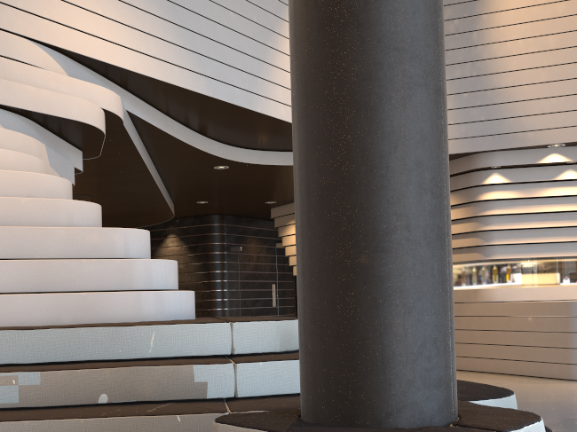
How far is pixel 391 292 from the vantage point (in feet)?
5.79

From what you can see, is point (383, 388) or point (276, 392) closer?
point (383, 388)

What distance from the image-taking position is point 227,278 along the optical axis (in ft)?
49.1

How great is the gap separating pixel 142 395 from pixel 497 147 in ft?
23.1

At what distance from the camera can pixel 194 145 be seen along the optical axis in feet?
28.0

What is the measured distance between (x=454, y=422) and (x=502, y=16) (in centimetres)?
862

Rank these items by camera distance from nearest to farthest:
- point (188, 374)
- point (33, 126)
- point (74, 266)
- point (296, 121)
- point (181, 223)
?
point (296, 121)
point (188, 374)
point (74, 266)
point (33, 126)
point (181, 223)

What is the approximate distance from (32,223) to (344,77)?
288 centimetres

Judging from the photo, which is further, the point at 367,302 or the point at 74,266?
the point at 74,266

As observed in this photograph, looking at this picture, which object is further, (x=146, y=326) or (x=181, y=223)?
(x=181, y=223)

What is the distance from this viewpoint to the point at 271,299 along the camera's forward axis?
1449cm

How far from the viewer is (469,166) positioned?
988cm

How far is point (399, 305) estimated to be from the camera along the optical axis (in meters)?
1.76

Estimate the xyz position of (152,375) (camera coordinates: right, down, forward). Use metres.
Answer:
(-0.61, 0.72, 3.43)

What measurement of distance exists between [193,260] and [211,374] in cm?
1164

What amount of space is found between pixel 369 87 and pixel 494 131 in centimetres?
810

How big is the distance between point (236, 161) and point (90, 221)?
203 inches

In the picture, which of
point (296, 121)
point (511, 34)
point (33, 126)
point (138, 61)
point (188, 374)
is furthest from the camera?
point (511, 34)

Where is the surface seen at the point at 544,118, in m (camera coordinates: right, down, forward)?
(2.91, -1.10, 9.42)

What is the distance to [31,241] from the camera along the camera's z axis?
4046 mm

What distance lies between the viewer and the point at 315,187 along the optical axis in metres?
1.85

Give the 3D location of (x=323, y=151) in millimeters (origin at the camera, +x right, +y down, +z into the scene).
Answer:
(79, -148, 1842)

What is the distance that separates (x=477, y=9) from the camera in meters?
9.79
